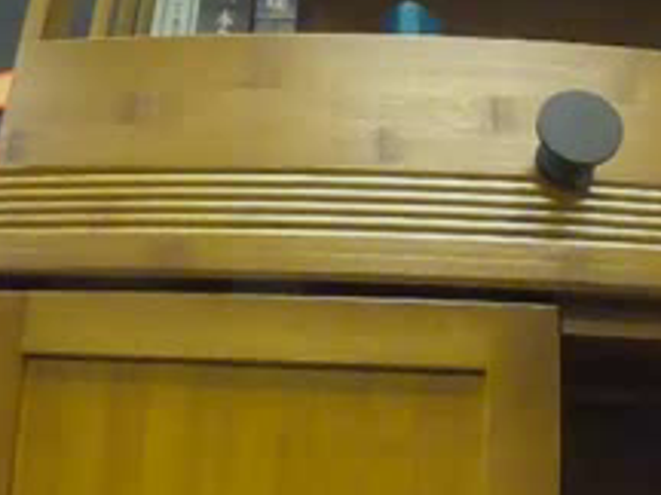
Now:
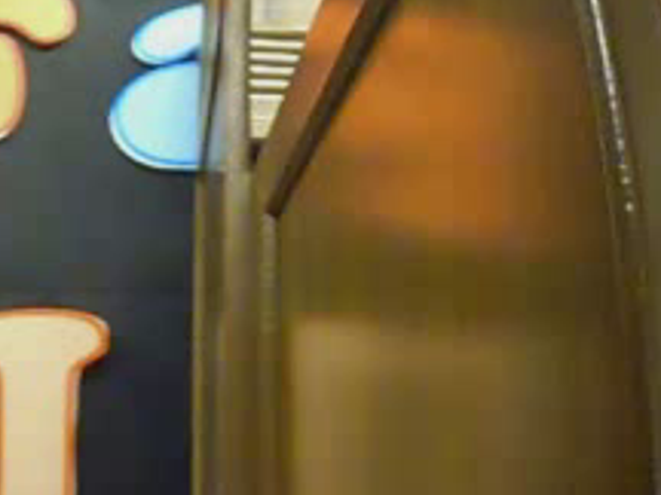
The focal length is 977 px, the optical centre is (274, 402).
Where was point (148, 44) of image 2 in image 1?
hidden
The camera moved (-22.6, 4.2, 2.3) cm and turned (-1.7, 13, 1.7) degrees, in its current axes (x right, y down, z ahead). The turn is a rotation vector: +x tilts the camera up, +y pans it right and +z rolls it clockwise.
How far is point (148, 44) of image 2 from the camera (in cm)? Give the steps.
Same point in image 1: hidden, so can't triangulate
Depth ≈ 89.7 cm
